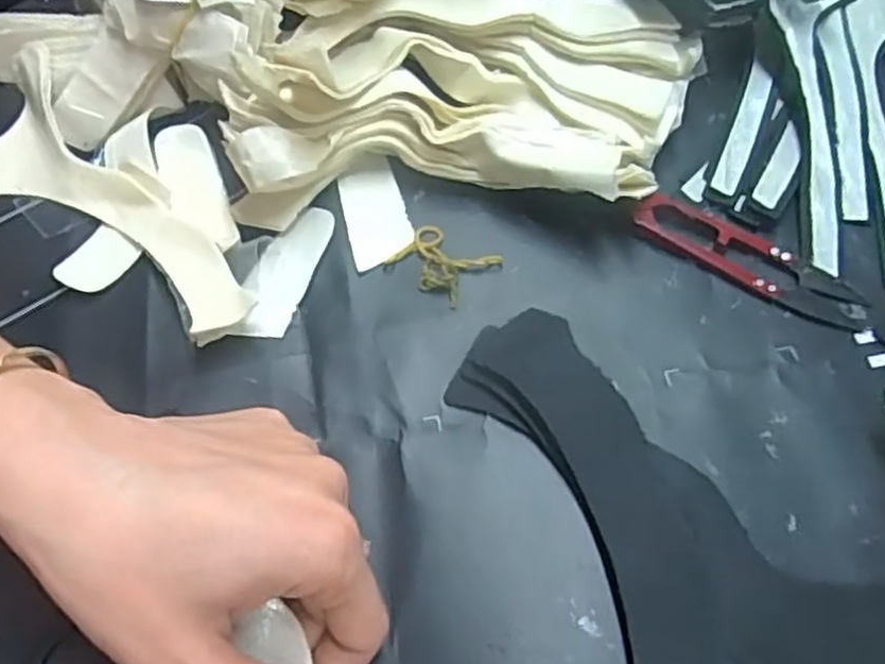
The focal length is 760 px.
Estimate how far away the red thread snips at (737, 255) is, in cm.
31.7
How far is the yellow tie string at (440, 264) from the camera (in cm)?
32.5
